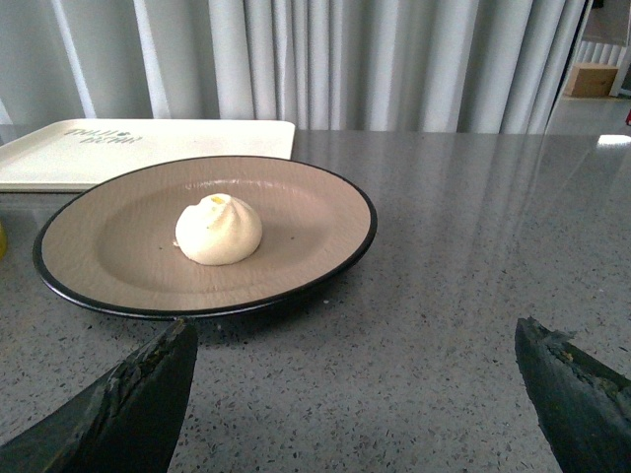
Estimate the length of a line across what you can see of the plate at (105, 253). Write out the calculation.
Physical size ≈ 21.0 cm
Edge pixels: (35, 244), (376, 229)
Apparent size = √((376 - 35)² + (244 - 229)²) = 341 px
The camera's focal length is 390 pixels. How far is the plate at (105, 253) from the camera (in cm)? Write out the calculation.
Depth = focal length · physical size / apparent size = 390 · 21.0 / 341 = 24.0 cm
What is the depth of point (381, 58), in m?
0.613
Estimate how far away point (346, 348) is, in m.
0.233
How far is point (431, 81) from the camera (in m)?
0.642
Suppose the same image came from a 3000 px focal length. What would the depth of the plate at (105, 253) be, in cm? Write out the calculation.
Depth = focal length · physical size / apparent size = 3000 · 21.0 / 341 = 184.8 cm
